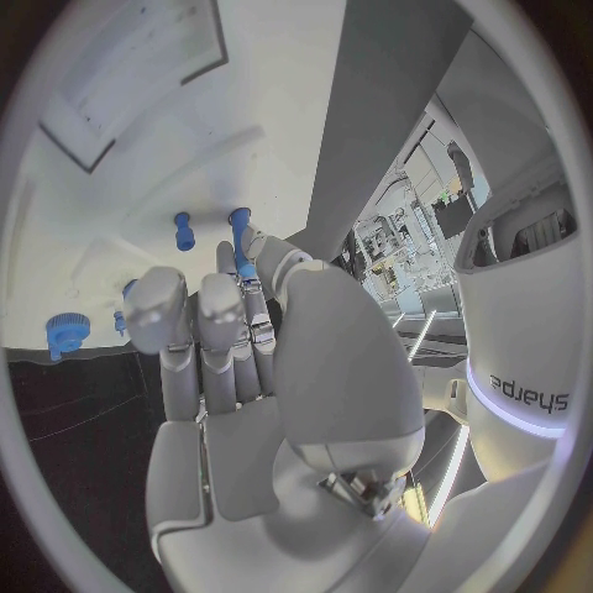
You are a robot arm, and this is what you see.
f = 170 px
In this image, the depth of the surface at (237, 222) is roughly 12.7cm.
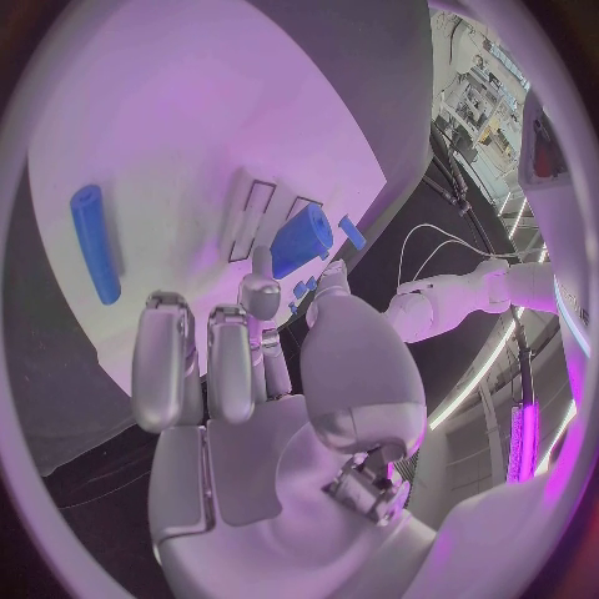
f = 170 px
In this image, the depth of the surface at (363, 132) is roughly 12.9cm.
